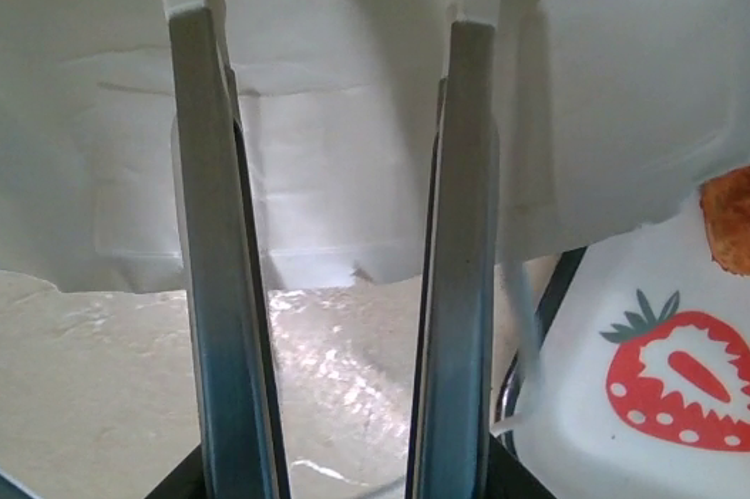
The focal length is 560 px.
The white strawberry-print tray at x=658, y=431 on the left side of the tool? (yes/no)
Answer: No.
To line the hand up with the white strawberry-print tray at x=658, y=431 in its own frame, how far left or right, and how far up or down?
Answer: 10.8 cm to the right, 6.7 cm down.
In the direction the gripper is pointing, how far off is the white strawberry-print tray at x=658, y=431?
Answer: 7.5 cm.
